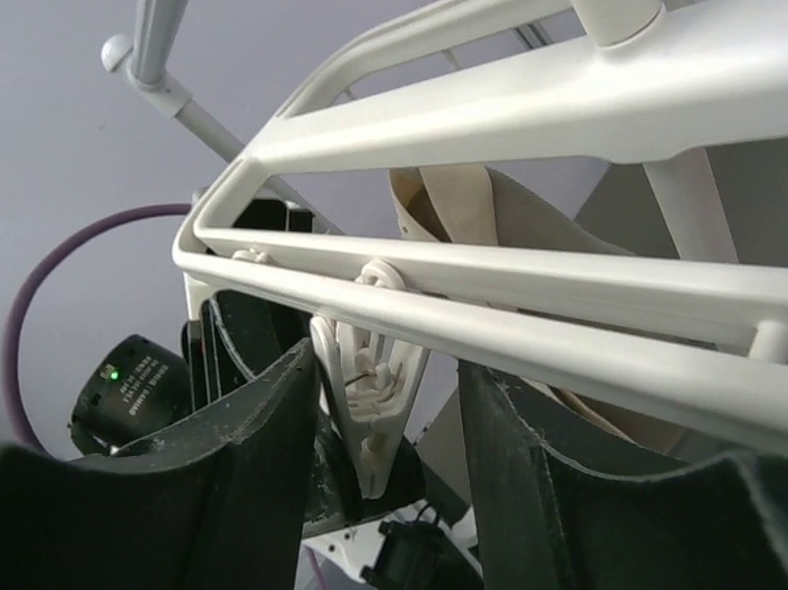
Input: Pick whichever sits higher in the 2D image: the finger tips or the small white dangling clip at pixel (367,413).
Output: the finger tips
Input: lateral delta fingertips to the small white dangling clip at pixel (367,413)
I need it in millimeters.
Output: 5mm left
